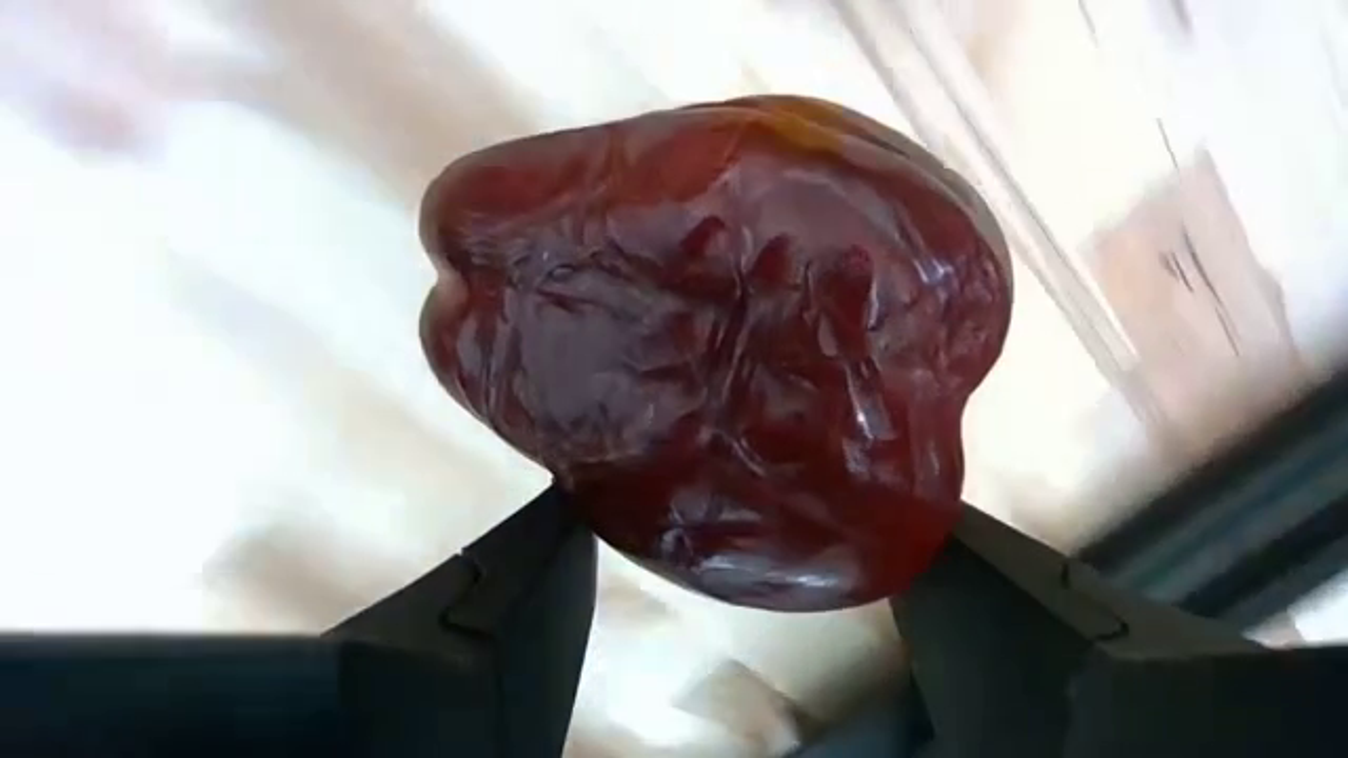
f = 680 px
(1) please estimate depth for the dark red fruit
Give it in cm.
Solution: 7.8 cm
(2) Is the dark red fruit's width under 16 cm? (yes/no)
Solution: Yes
